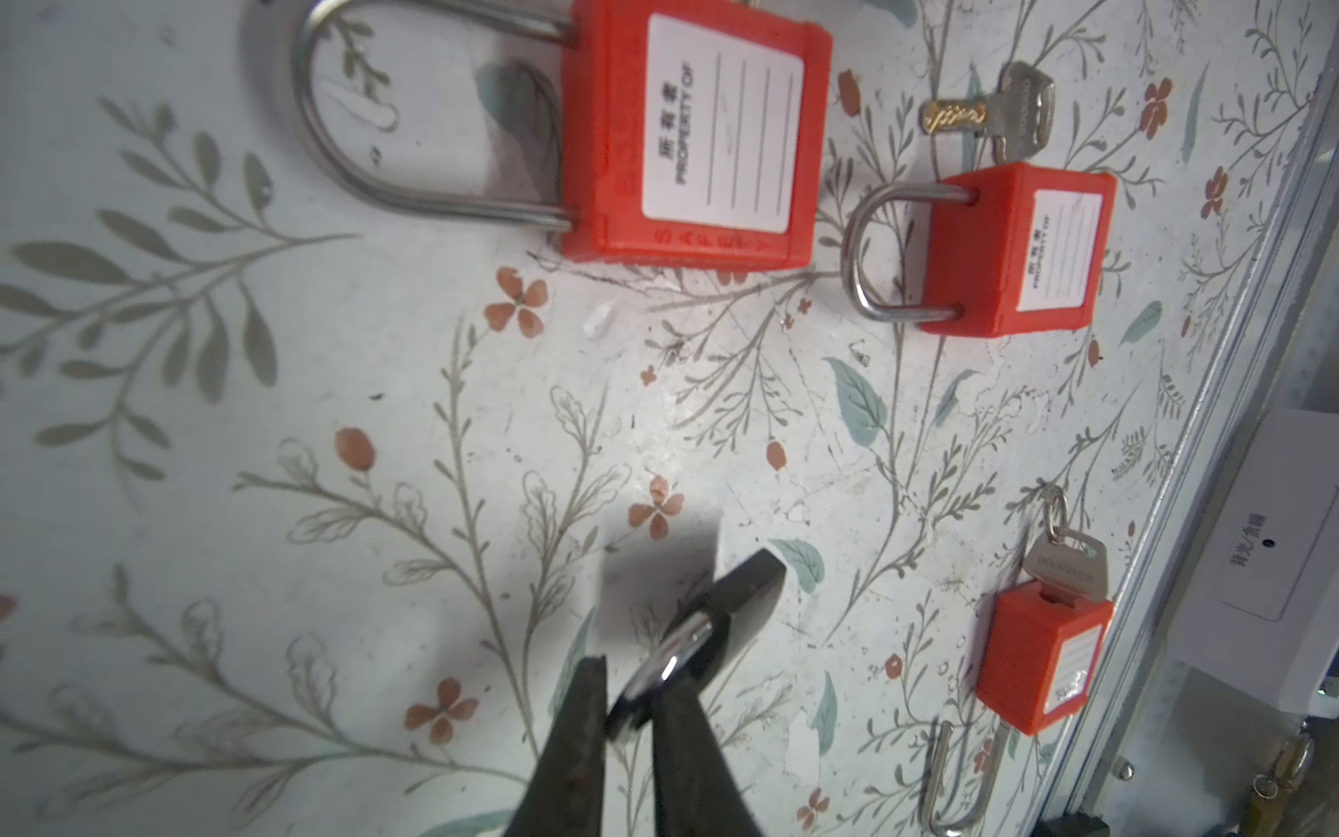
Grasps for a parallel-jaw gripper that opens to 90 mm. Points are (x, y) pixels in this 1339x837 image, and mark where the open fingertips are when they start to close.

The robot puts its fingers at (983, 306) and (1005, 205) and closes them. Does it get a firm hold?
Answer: No

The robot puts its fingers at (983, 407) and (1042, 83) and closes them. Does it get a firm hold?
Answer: Yes

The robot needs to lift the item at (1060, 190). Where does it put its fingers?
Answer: [[930, 376], [962, 126]]

